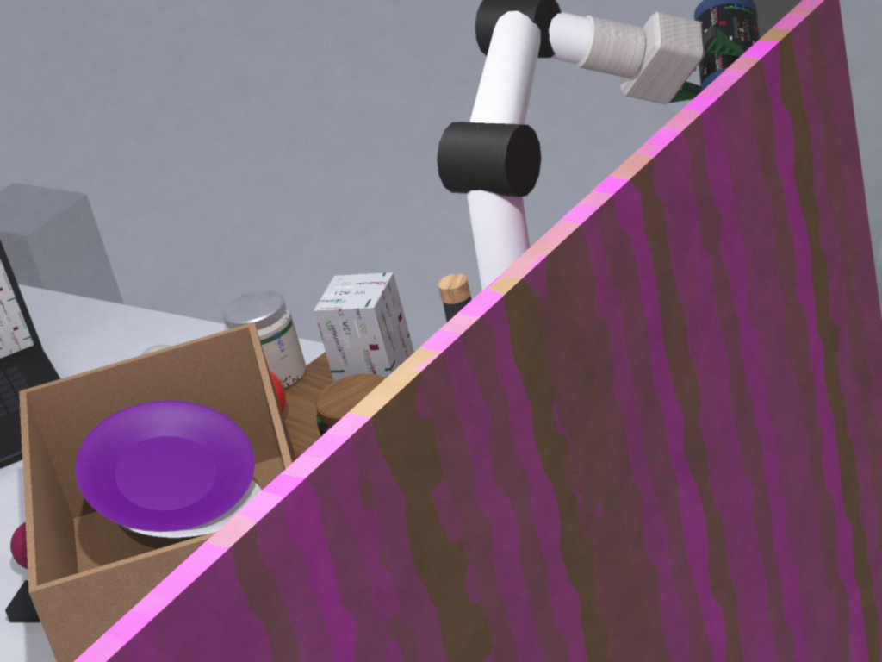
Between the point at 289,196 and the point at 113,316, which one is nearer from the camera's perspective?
the point at 113,316

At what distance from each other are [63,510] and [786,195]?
873 millimetres

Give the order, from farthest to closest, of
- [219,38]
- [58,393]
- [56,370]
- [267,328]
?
[219,38], [56,370], [267,328], [58,393]

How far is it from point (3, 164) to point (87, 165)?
252 mm

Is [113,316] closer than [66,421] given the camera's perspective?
No

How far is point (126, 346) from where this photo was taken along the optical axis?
264.6cm

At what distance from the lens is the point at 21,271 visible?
3891mm

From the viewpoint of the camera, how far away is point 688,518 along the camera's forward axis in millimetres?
1788

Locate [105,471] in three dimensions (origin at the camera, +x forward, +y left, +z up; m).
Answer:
(2.175, 0.346, -0.145)

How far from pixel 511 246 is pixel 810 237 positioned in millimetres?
269

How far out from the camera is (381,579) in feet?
4.775

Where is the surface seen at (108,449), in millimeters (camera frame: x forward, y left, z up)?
(2195, 346, -123)

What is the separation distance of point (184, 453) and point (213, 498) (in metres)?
0.075

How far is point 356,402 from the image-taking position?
7.123 ft

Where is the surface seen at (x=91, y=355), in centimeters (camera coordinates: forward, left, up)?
(264.6, 43.8, -3.1)

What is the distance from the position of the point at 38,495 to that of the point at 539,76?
2.948m

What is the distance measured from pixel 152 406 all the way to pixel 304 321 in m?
1.889

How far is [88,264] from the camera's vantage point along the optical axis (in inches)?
155.68

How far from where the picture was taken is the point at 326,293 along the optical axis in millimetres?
2231

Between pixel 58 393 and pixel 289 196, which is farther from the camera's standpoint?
pixel 289 196

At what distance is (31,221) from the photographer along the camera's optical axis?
3.864 meters

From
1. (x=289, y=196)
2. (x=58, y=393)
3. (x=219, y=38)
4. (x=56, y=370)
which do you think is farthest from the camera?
(x=219, y=38)

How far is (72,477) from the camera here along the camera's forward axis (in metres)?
2.295
